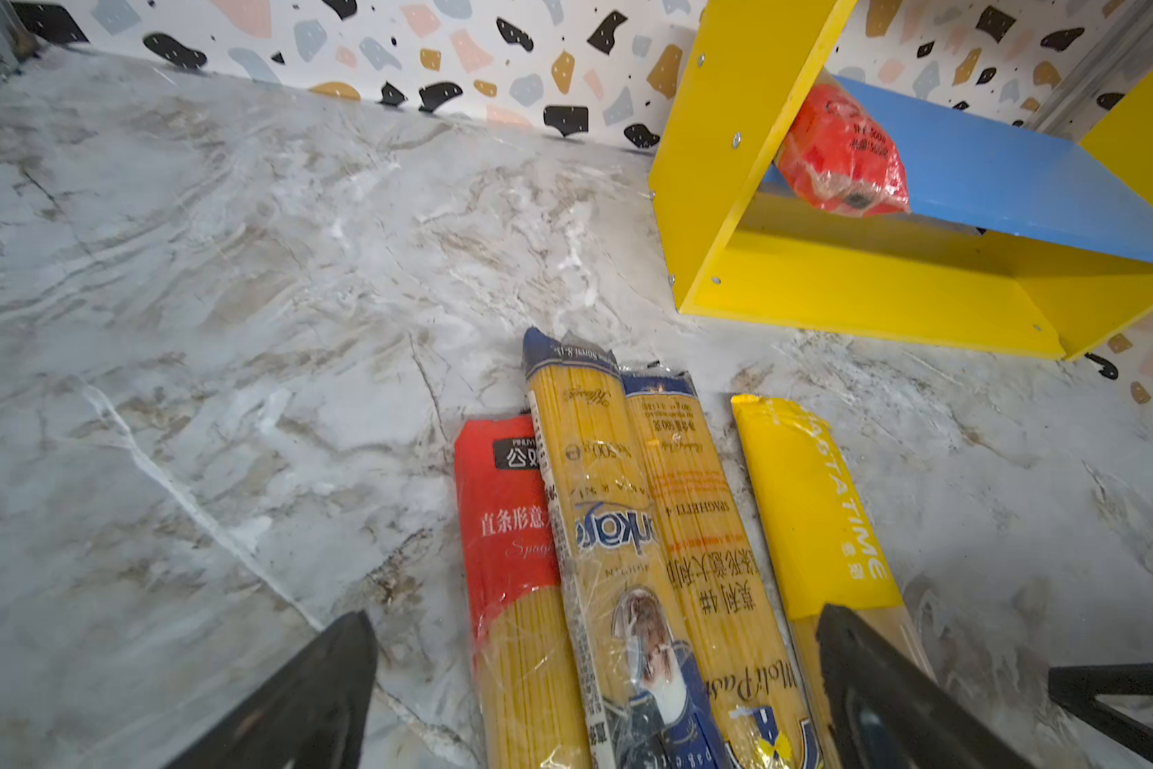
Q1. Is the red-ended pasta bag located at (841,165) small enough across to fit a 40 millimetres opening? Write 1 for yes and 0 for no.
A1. 0

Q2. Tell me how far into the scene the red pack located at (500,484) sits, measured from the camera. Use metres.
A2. The camera is 0.268 metres from the red pack located at (500,484).

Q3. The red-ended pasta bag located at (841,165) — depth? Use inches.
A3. I'd say 10.8 inches.

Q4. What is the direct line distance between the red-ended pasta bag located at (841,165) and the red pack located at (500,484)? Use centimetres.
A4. Looks like 26.7 centimetres.

